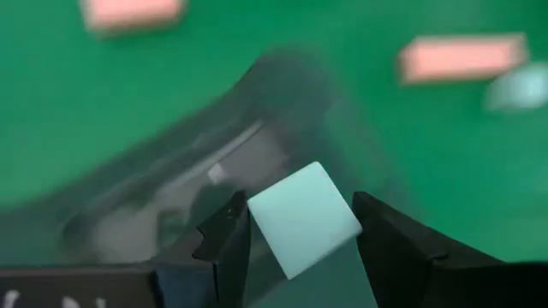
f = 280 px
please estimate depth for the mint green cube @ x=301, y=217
It's 9.3 centimeters away.
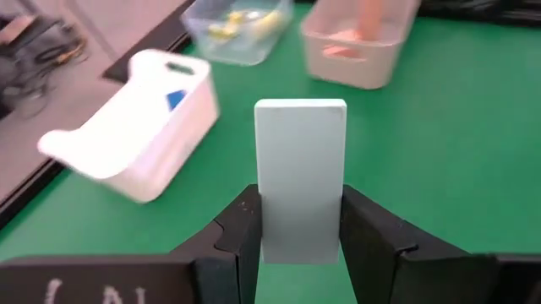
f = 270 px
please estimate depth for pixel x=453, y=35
It's 46.1 centimeters away.
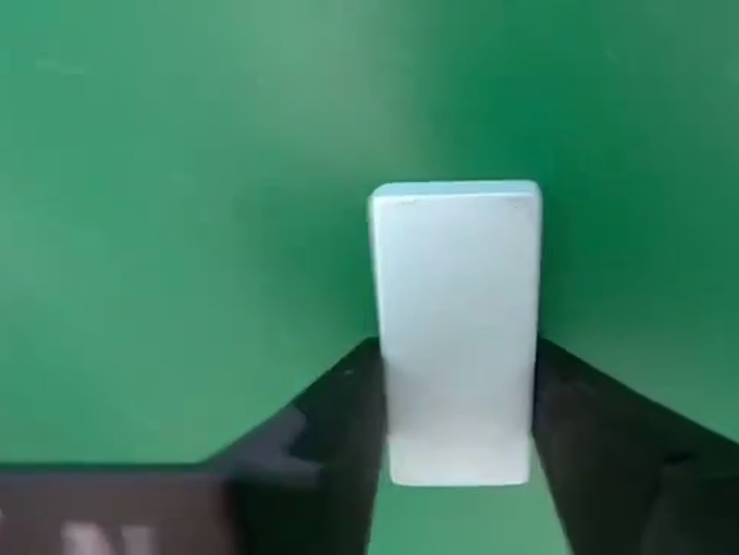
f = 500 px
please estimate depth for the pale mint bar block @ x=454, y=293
It's 9.0 centimeters away.
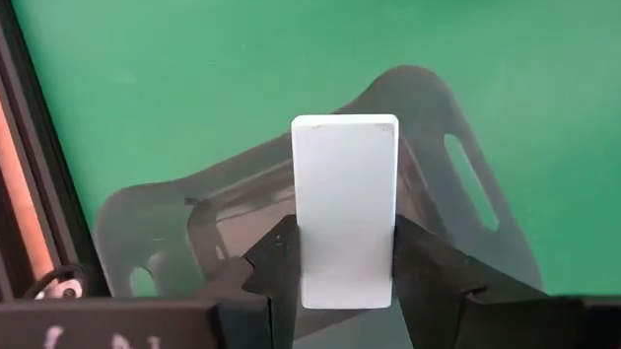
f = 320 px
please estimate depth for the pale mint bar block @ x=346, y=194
It's 9.2 centimeters away.
